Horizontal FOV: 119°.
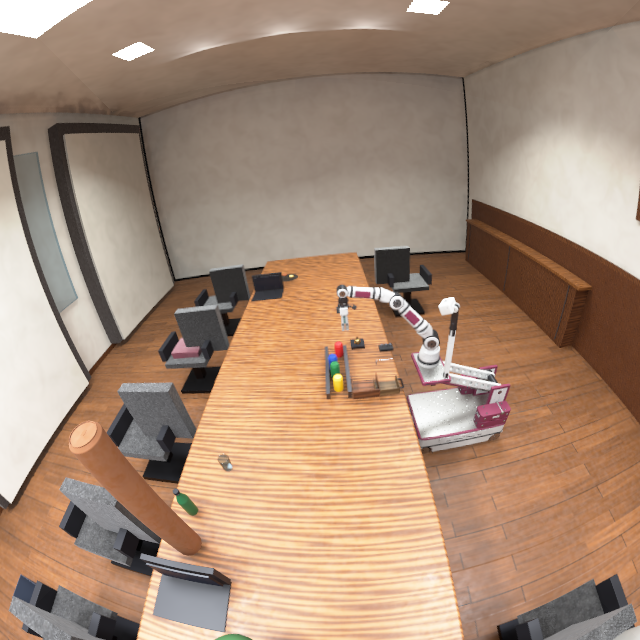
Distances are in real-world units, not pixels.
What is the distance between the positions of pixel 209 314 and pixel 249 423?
4.773 feet

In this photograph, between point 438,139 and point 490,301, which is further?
point 438,139

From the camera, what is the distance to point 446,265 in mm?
5819

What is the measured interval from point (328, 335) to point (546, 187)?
3.730 m

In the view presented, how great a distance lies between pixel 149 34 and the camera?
1.793 m

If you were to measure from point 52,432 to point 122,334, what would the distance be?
2.110 metres

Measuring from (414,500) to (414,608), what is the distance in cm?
55.7

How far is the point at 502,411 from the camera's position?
2068 millimetres

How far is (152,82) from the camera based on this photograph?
3.169 metres

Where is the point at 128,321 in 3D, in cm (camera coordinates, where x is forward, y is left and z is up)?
(452.8, 324.5, -2.5)

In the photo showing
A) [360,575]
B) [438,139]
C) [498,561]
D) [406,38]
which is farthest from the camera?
[438,139]

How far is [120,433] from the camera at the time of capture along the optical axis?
2.100m

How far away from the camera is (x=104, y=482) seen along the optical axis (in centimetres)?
73.3

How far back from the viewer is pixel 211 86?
4242 millimetres

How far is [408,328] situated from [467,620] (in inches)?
134.07

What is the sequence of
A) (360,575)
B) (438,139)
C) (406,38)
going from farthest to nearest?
(438,139), (406,38), (360,575)

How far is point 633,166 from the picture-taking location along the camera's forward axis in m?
1.629

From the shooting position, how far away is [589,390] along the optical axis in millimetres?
2443

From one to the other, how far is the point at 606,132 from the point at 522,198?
206.2 cm

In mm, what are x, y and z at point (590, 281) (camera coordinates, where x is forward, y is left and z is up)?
(2676, -3252, 463)

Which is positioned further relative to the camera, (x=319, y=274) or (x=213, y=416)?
(x=319, y=274)

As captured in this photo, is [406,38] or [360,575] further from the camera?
[406,38]

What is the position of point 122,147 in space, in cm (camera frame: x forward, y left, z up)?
(413.6, 355.6, 310.6)
